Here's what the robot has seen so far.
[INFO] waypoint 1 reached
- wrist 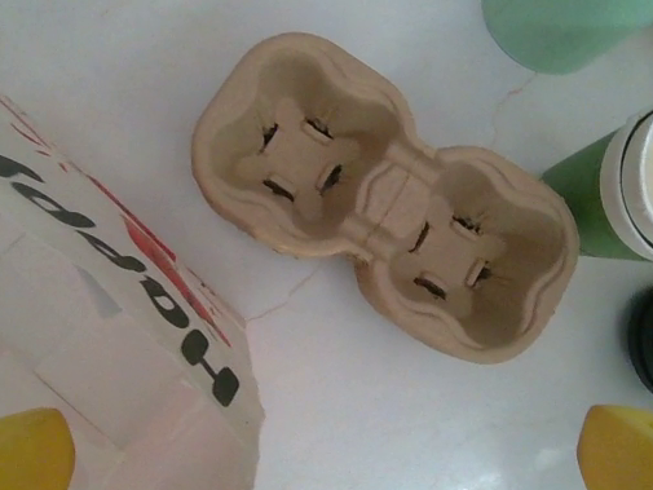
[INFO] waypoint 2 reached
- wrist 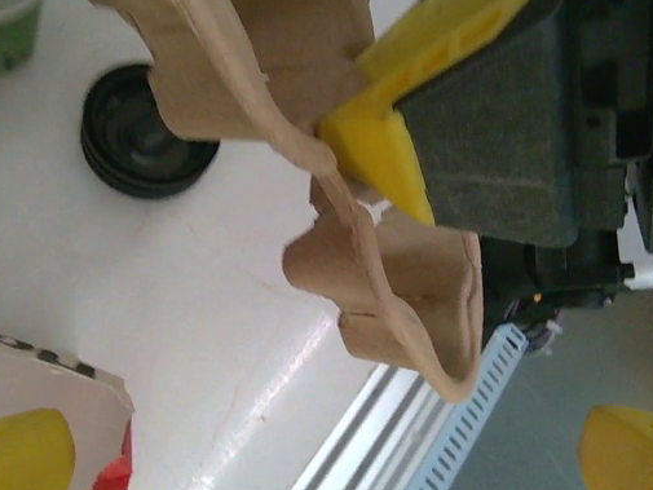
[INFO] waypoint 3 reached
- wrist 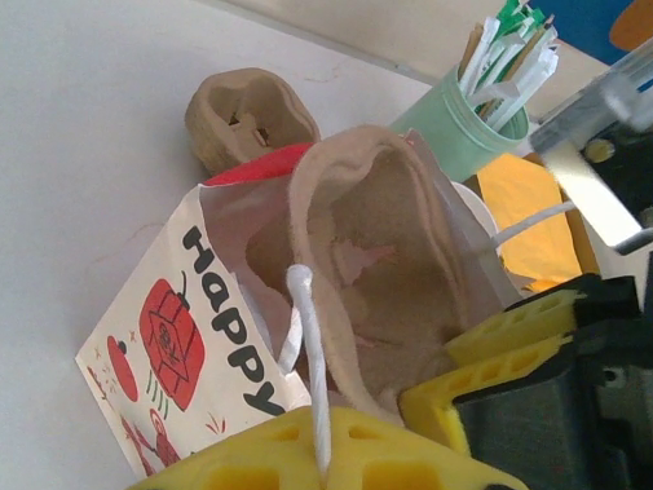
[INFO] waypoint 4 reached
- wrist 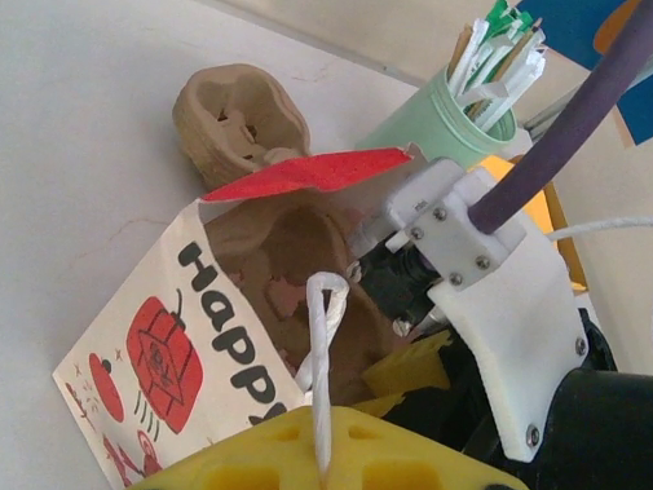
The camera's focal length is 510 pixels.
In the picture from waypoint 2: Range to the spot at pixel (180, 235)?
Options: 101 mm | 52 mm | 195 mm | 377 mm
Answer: 377 mm
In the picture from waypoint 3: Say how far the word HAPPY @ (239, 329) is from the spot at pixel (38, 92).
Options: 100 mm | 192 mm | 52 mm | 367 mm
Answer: 367 mm
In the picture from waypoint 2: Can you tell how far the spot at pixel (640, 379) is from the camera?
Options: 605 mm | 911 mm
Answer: 605 mm
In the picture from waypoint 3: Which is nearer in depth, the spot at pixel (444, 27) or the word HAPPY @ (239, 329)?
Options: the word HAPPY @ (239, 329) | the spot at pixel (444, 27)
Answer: the word HAPPY @ (239, 329)
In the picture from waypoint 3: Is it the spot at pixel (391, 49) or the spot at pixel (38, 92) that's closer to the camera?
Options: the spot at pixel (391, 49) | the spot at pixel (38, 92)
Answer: the spot at pixel (38, 92)
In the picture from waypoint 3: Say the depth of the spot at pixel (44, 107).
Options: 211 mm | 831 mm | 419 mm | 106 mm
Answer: 419 mm
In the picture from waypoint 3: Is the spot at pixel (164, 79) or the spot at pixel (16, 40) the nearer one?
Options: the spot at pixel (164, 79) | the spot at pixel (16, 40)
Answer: the spot at pixel (16, 40)
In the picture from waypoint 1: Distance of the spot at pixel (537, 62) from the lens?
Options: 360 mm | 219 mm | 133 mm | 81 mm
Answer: 360 mm
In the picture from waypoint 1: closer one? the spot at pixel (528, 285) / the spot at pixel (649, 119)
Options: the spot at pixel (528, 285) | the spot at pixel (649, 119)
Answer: the spot at pixel (649, 119)
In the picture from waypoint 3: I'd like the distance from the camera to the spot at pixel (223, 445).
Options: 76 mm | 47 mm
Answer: 76 mm
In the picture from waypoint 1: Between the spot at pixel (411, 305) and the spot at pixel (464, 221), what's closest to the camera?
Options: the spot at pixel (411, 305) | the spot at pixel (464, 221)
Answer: the spot at pixel (411, 305)
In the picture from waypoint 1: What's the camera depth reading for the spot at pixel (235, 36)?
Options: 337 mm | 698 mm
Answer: 337 mm
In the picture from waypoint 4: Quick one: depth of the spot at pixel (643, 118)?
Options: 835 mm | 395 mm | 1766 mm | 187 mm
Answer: 835 mm
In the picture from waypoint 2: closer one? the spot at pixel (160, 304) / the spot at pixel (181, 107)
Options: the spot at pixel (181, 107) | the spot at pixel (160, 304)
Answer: the spot at pixel (181, 107)
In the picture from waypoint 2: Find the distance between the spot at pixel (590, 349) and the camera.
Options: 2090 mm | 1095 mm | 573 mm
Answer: 573 mm
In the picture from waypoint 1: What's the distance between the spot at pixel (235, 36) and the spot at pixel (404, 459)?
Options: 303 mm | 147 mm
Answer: 303 mm
